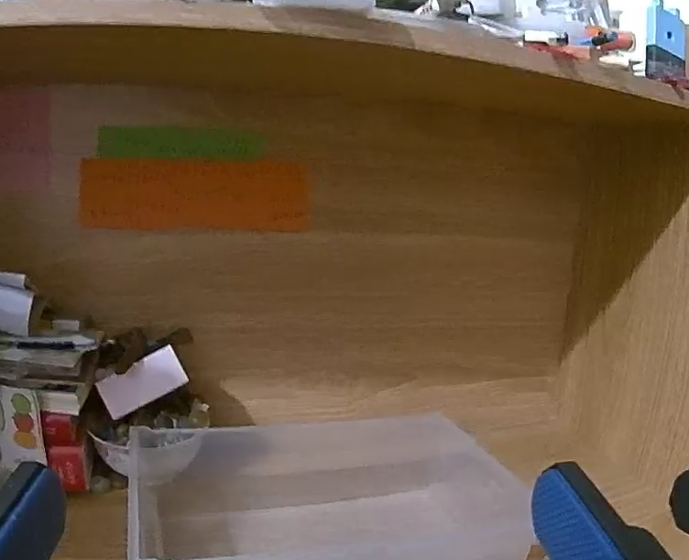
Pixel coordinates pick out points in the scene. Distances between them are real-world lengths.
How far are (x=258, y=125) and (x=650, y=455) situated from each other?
0.505 metres

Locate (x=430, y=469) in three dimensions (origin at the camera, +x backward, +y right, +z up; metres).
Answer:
(-0.477, 0.078, -0.167)

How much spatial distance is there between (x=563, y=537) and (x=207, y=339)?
1.443 ft

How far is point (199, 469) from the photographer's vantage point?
1.272ft

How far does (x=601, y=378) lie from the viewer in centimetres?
57.7

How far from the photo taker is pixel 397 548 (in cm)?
28.8

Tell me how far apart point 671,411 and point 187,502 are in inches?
18.30

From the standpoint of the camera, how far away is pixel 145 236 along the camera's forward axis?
464mm

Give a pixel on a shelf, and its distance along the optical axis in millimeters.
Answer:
[207,26], 275 millimeters

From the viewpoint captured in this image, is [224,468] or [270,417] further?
[270,417]

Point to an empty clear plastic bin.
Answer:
(319, 522)

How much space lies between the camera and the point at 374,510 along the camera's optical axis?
0.428 metres

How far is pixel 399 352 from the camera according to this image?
56.3 cm

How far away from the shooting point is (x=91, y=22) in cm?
25.6

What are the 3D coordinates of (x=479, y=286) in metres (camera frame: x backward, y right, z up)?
(-0.580, 0.142, -0.006)

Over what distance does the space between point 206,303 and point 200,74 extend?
201 mm

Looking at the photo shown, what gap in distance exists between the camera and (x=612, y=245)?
56.4cm

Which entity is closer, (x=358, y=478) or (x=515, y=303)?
(x=358, y=478)
